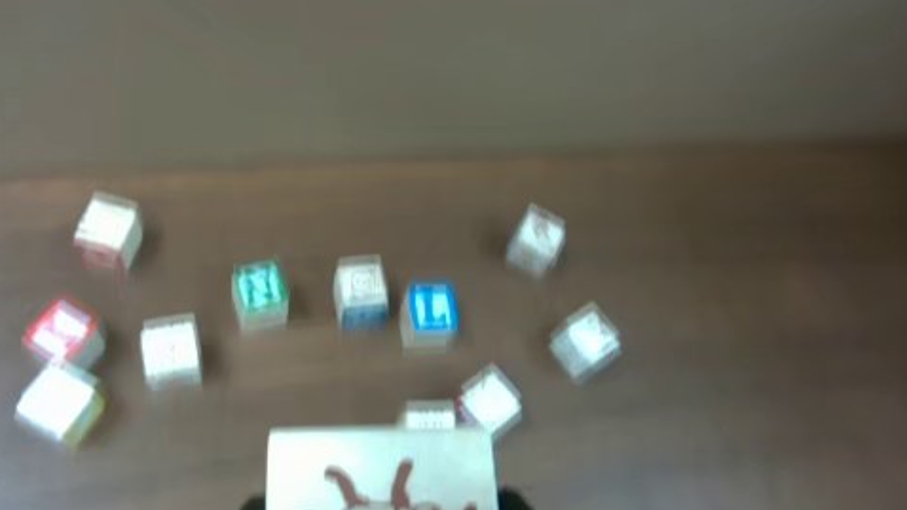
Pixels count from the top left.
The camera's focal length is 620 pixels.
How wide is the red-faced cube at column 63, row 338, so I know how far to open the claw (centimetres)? From the image, the width of the red-faced cube at column 63, row 338 is estimated at 4.0cm.
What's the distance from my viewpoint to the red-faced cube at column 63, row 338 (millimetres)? From where the picture was taken, the red-faced cube at column 63, row 338 is about 354mm away.
